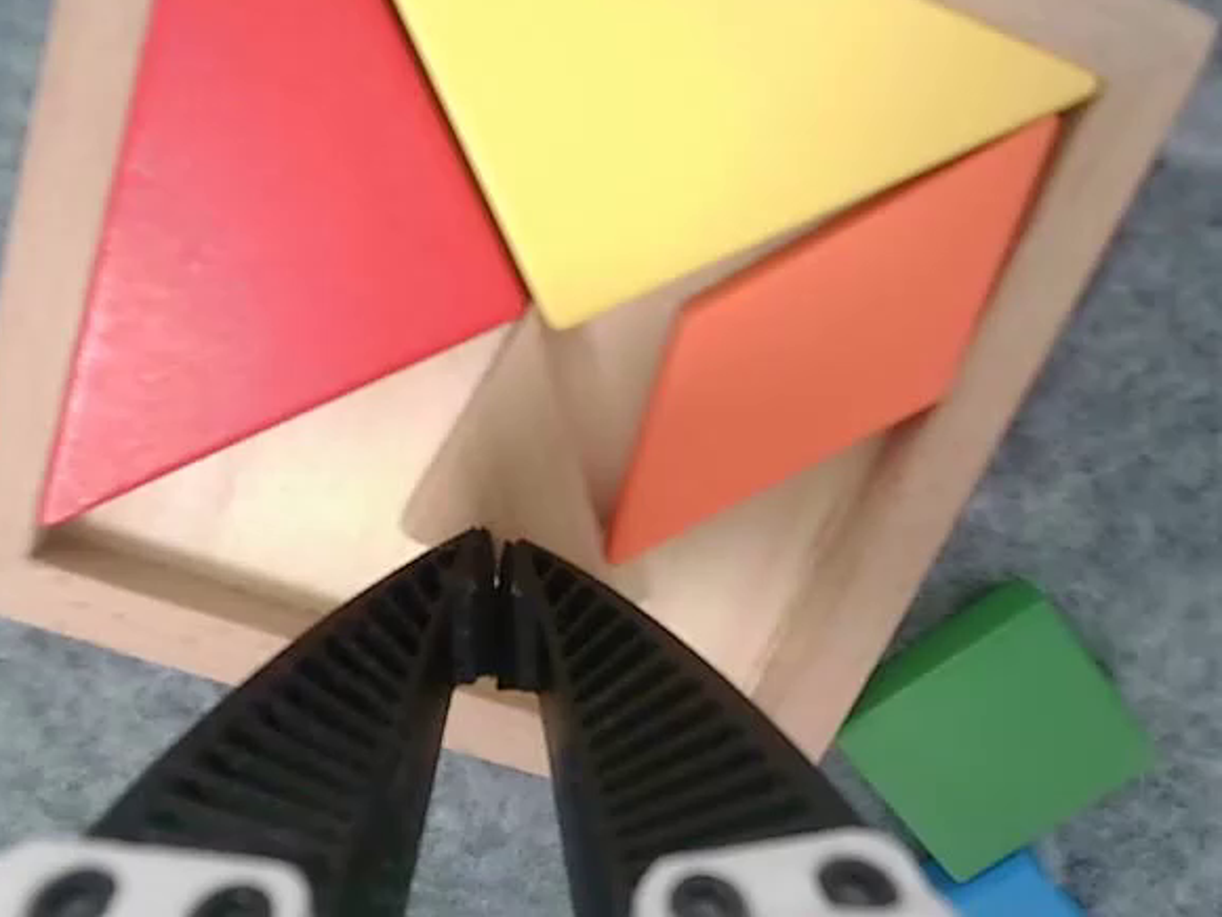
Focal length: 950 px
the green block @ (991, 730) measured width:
4 cm
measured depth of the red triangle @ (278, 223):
11 cm
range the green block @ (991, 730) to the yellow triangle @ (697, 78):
10 cm
